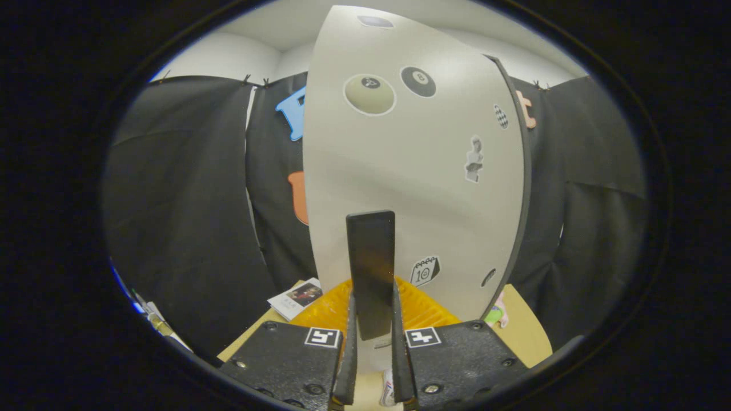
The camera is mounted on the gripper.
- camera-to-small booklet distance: 0.603 metres
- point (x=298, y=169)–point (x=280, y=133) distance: 0.279 metres
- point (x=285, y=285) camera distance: 0.969 metres
